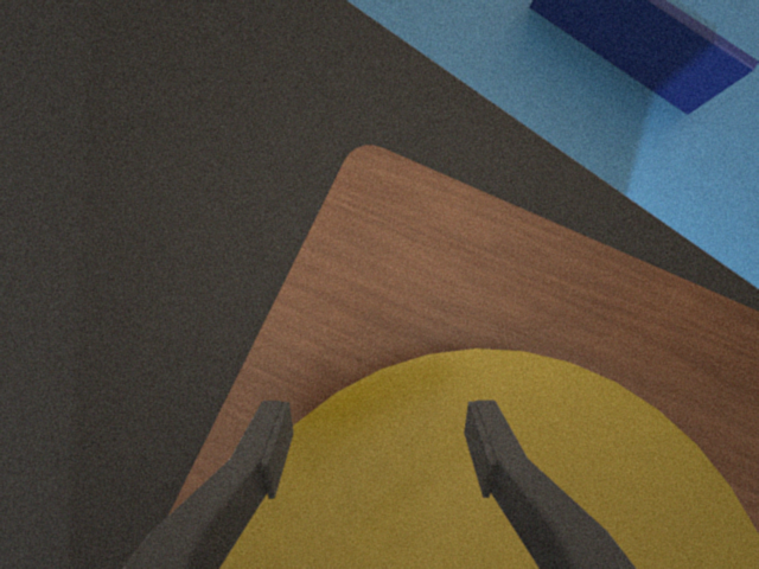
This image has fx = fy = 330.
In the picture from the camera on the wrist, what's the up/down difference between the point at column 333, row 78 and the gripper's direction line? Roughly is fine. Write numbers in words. Up thirteen centimetres.
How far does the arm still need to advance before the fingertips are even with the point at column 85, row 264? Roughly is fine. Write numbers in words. Seven centimetres.
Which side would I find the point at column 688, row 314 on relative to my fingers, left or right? Right.
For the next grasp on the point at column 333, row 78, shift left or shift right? Left.
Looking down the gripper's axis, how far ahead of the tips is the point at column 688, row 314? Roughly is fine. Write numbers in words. Six centimetres.
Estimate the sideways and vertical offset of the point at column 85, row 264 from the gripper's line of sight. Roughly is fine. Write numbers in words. Left fifteen centimetres; up four centimetres.
